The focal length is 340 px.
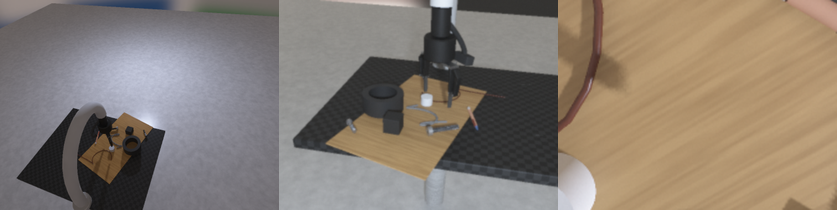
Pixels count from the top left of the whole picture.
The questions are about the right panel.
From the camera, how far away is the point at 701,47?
13.0cm

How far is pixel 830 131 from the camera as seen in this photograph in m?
0.136

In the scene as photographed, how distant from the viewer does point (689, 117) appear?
0.136 meters

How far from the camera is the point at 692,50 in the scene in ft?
0.427

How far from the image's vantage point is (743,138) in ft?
0.450

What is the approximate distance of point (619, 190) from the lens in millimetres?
142

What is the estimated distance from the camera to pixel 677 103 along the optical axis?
0.441 feet

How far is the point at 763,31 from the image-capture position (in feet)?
0.421

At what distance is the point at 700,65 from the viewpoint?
0.431 feet
